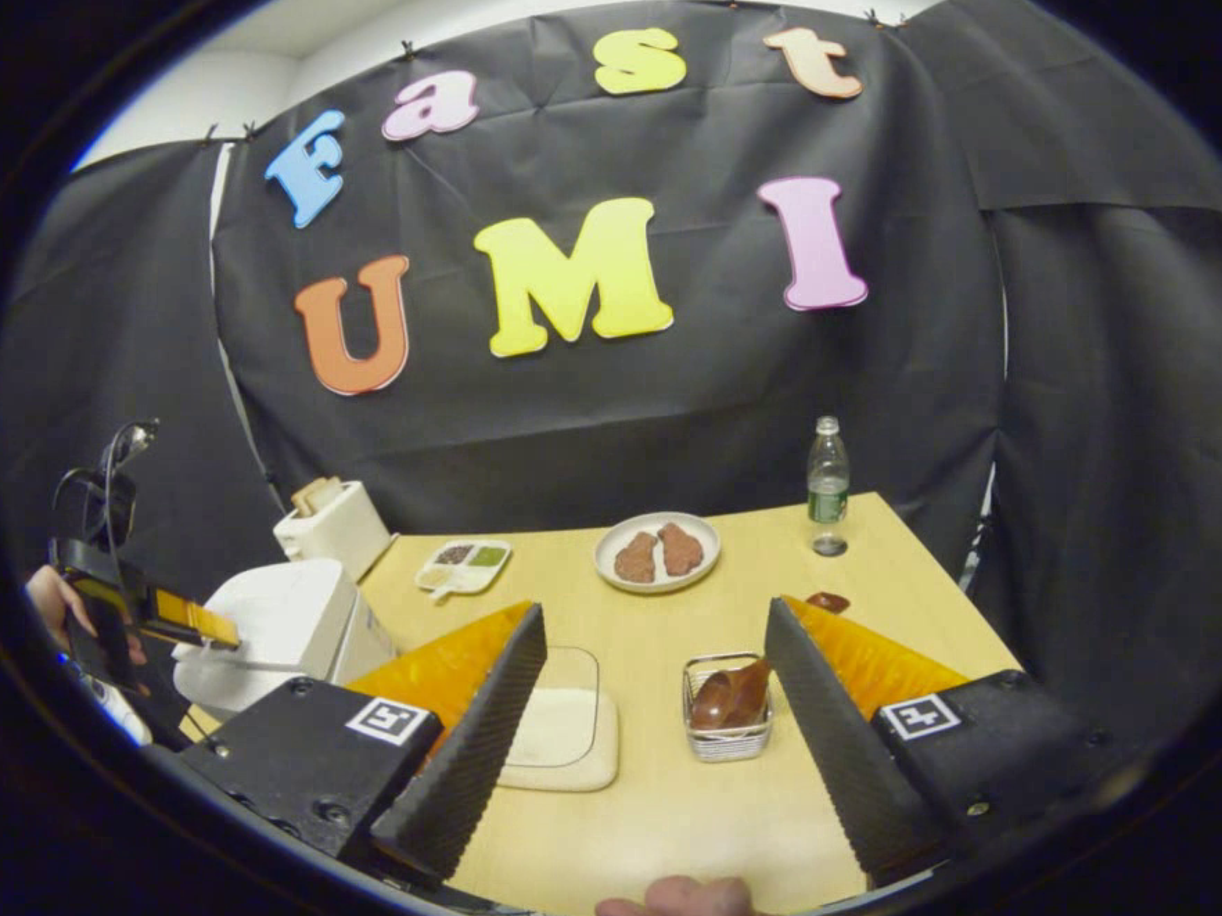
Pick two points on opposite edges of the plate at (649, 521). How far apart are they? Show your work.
Physical size ≈ 19.7 cm
Edge pixels: (595, 552), (719, 552)
Size in pixels = 719 − 595 = 124 px
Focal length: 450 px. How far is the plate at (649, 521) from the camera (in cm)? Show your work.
Depth = focal length × physical size ÷ size in pixels = 450 × 19.7 ÷ 124 = 71.5 cm
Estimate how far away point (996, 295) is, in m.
0.709
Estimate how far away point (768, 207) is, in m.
0.726
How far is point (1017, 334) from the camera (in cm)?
67.1
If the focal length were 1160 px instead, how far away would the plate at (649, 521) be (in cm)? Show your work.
Depth = focal length × physical size ÷ size in pixels = 1160 × 19.7 ÷ 124 = 184.3 cm
